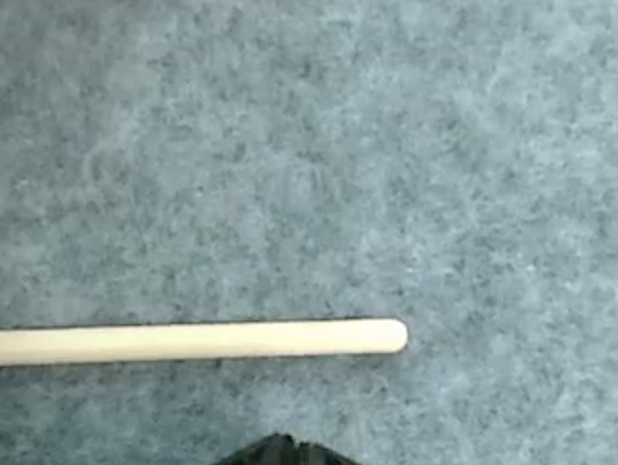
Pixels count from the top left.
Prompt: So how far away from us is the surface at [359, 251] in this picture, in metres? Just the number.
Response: 0.144

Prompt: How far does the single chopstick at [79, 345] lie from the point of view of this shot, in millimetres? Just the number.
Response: 136

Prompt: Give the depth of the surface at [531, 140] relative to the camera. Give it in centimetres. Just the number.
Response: 14.9

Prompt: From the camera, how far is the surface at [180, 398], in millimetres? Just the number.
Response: 138

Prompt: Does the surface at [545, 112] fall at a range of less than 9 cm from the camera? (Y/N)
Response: N.

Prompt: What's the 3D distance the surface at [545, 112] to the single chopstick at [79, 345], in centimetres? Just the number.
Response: 9.1

